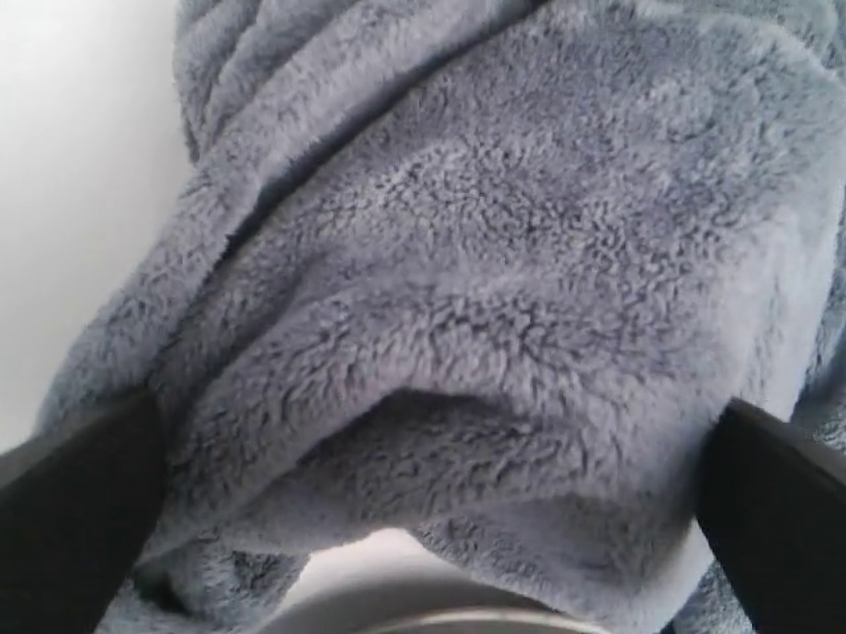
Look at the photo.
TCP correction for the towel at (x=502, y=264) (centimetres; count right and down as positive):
[1.2, -3.9]
